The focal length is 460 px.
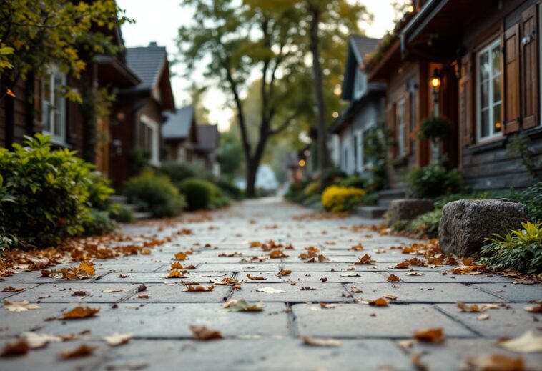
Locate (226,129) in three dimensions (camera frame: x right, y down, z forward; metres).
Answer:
(-7.18, -9.07, 73.44)

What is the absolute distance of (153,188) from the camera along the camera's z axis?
11.9 metres

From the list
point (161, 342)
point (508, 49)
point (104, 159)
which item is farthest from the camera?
point (104, 159)

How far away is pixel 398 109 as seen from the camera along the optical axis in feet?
40.2

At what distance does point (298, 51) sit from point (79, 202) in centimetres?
2352

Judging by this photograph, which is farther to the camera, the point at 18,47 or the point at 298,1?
the point at 298,1

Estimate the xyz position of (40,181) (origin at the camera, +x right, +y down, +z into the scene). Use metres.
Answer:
(-2.59, -0.04, 5.14)

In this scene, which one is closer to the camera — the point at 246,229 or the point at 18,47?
the point at 18,47

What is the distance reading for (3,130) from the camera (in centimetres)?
696

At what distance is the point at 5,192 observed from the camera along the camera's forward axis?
4648 millimetres

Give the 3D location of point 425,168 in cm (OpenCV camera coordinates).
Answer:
(282, -31, 837)

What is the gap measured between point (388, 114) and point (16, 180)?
1023 centimetres

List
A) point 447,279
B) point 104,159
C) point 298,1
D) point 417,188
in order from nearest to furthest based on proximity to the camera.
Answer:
point 447,279 < point 417,188 < point 104,159 < point 298,1

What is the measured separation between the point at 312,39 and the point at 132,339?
648 inches

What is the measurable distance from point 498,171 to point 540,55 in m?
1.82

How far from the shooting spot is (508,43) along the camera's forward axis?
20.9ft

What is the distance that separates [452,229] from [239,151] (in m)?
53.4

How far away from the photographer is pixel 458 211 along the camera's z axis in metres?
4.45

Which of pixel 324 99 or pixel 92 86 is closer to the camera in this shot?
pixel 92 86

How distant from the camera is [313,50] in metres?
17.4

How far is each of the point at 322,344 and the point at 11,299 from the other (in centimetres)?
210

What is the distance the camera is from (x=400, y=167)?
11961 millimetres

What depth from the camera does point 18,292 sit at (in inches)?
122
